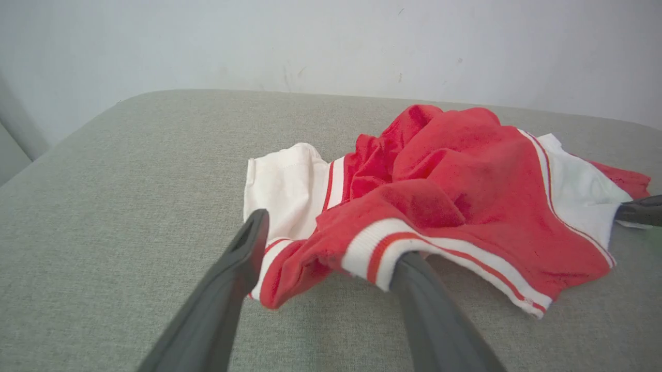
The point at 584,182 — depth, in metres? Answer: 0.235m
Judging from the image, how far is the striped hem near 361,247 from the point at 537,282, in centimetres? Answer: 16.0cm
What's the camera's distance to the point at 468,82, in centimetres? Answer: 58.9cm
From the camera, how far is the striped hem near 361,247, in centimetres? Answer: 8.6cm
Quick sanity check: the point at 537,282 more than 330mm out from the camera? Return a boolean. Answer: false
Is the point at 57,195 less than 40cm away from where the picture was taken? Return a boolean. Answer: true
